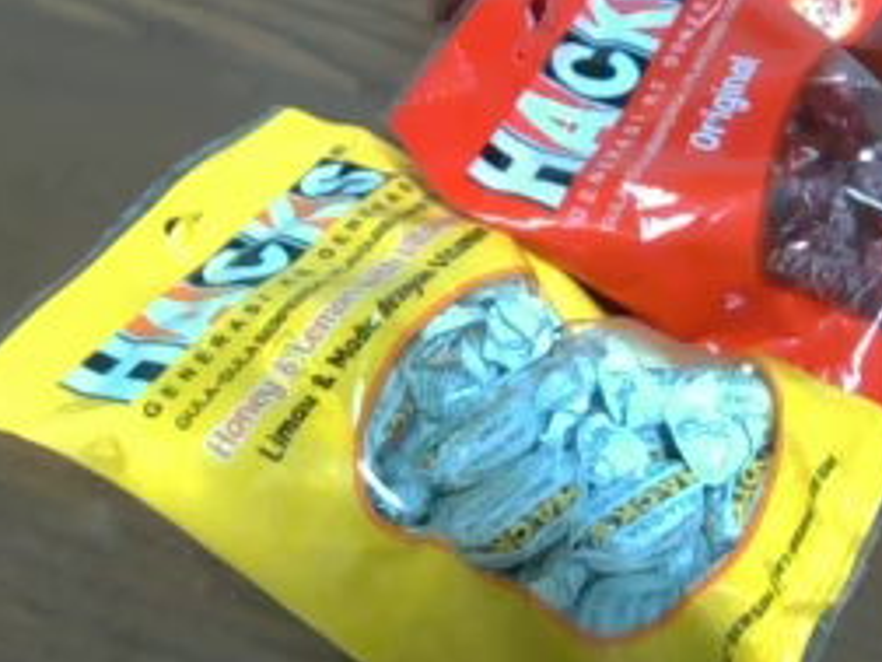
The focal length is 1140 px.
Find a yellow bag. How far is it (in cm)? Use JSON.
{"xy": [554, 506], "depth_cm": 18.9}
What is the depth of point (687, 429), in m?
0.197
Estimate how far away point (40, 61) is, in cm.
28.4
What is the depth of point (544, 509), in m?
0.189
